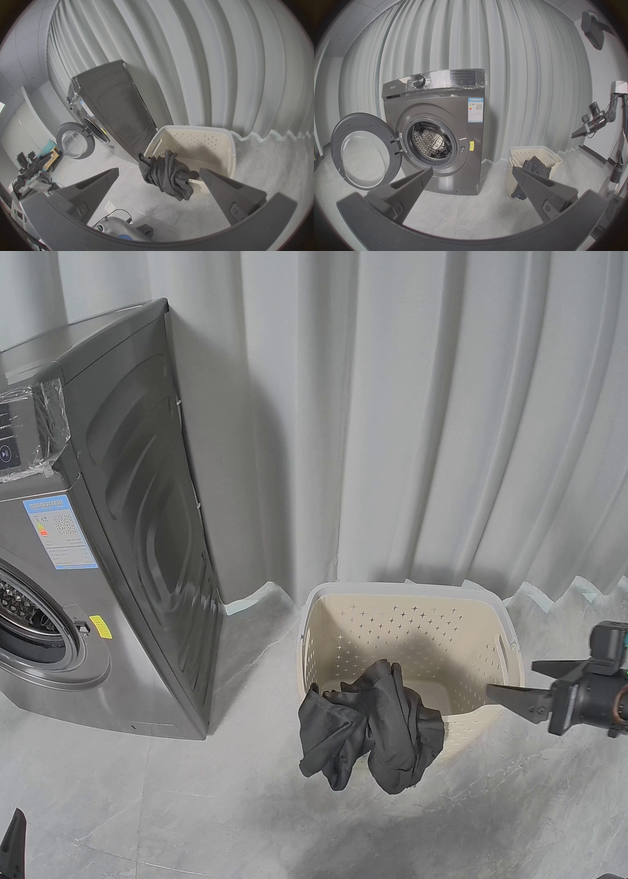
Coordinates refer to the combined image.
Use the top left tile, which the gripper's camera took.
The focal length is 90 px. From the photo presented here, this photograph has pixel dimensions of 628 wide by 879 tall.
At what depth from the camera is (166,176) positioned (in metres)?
0.29

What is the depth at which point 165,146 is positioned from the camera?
1.823 ft

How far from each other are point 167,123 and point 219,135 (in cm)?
57.5

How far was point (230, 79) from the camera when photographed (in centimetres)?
35.9

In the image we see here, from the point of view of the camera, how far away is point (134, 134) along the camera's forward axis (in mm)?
656

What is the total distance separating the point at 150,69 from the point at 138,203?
3.407 feet

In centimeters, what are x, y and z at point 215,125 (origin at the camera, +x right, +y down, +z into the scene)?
(46.9, 0.1, 61.8)

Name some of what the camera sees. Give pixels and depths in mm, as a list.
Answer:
- clothes (167,173): 293 mm

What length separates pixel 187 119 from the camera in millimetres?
797

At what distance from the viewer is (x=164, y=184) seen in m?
0.30

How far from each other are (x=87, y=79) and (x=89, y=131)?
2.006 ft

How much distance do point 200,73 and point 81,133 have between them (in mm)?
1140

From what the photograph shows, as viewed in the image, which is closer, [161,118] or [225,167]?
[225,167]

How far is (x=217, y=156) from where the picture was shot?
45.5 cm

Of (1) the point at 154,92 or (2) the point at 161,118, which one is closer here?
(1) the point at 154,92

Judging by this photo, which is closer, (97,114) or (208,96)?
(97,114)

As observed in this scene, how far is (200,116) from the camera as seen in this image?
619mm

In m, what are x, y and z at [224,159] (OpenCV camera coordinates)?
(0.340, 0.168, 0.347)
